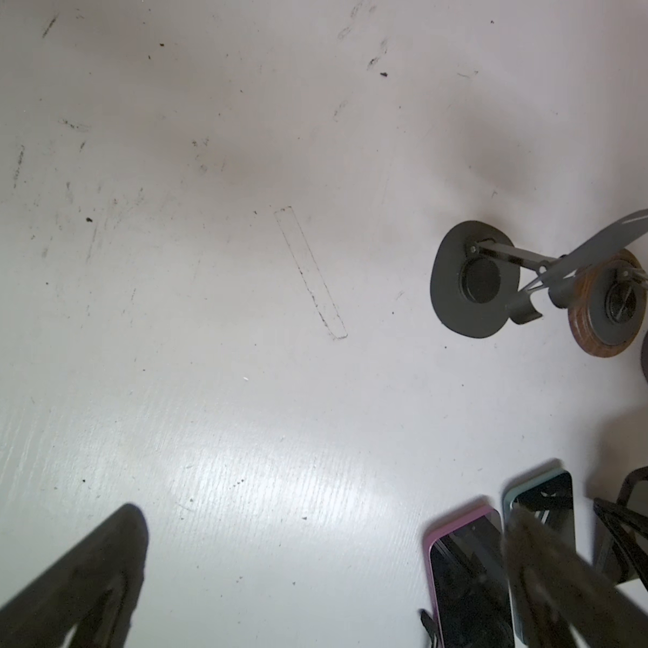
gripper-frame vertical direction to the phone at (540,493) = down
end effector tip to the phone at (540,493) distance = 11.8 inches
